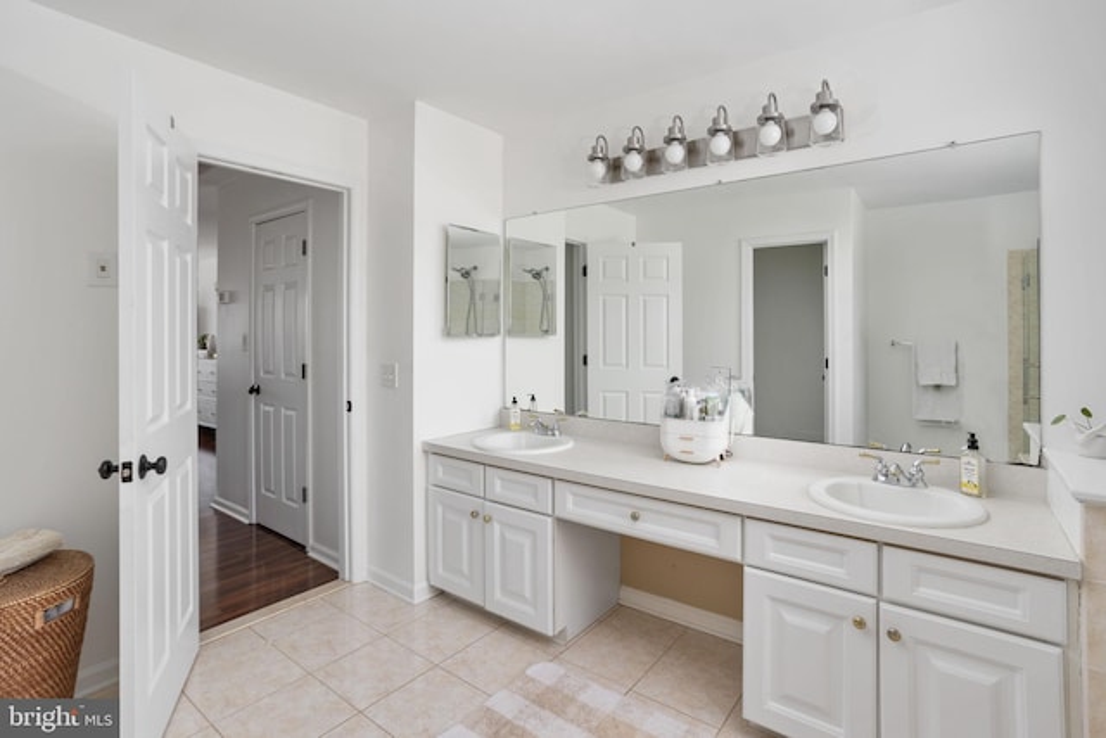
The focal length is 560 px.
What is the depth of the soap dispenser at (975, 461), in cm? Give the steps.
Opposite edges: (973, 432), (973, 496)
Real size ≈ 20.3 cm
Size in pixels = 496 - 432 = 64 px
Distance from the camera = focal length * real size / size in pixels = 560 * 20.3 / 64 = 177.6 cm
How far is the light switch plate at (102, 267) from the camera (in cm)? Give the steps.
Opposite edges: (102, 251), (102, 287)
Real size ≈ 12.6 cm
Size in pixels = 287 - 251 = 36 px
Distance from the camera = focal length * real size / size in pixels = 560 * 12.6 / 36 = 196.0 cm
